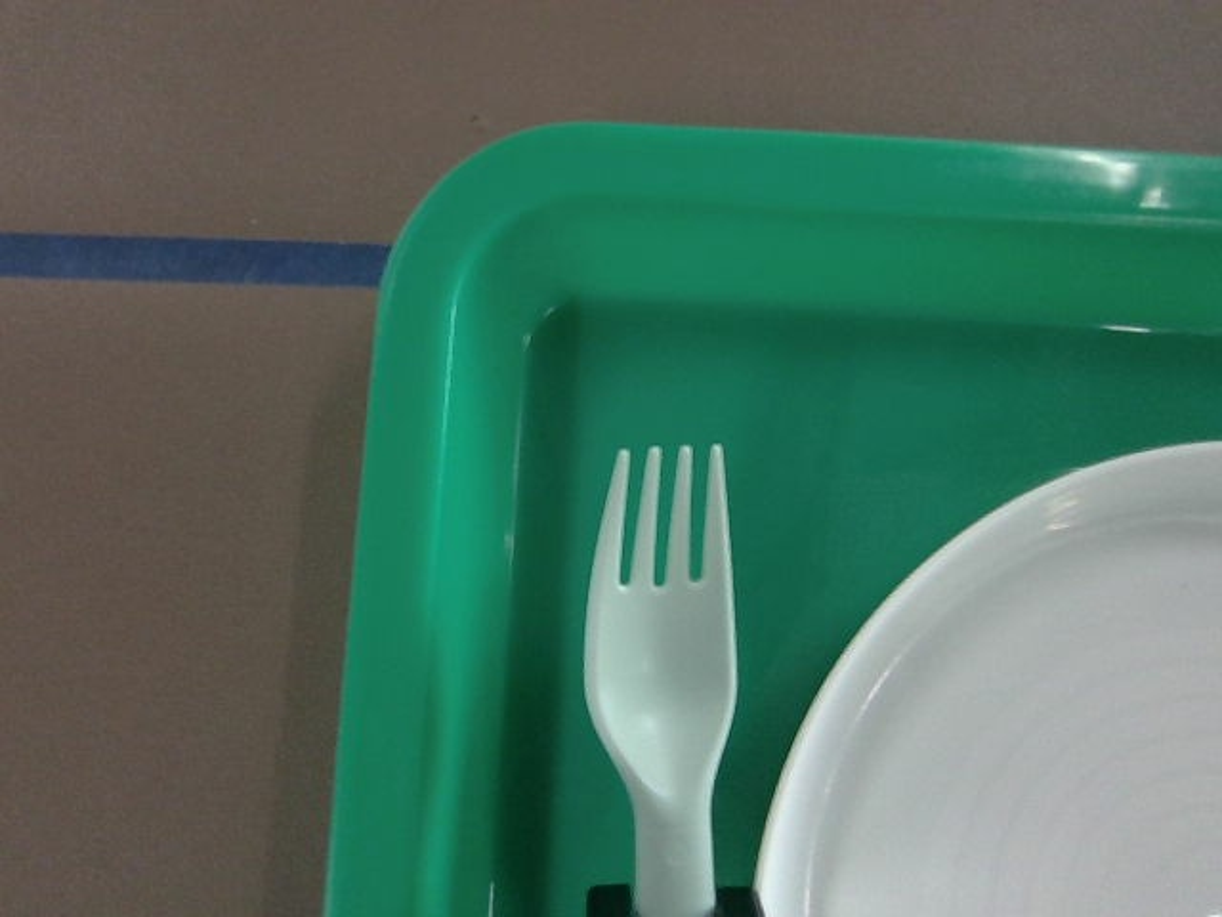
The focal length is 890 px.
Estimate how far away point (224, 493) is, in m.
0.18
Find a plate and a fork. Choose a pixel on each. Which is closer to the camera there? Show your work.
Plate: pixel (1011, 705), depth ≈ 17.3 cm
Fork: pixel (663, 648), depth ≈ 14.7 cm
Compare the depths: 14.7 < 17.3
Answer: fork
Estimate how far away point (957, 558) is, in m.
0.17
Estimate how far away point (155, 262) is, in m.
0.19
